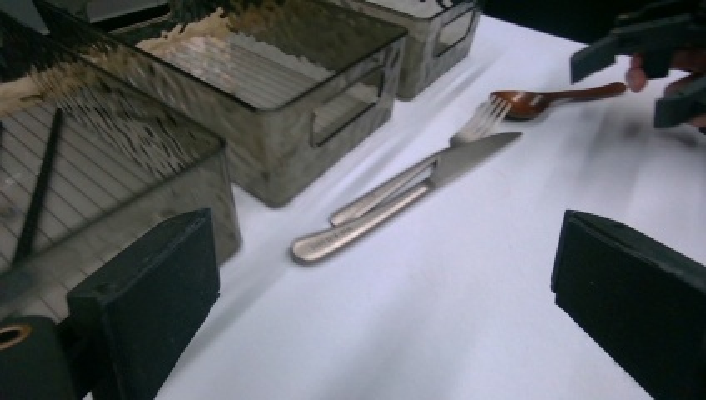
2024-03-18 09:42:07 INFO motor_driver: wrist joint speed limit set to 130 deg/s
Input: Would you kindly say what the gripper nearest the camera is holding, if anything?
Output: The gripper nearest the camera isn't holding anything; its jaws are open and empty.
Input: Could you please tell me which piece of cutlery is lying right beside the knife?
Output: A fork is lying right beside the knife.
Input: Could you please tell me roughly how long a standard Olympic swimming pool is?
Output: A standard Olympic swimming pool is 50 metres long.
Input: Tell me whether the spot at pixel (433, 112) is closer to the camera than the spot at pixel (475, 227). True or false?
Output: False.
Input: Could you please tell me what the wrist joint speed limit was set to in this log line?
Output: 130 deg/s
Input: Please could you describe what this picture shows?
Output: Some cutlery lies on a white surface next to see-through grey bins, with dark gripper jaws at the edges of the view.
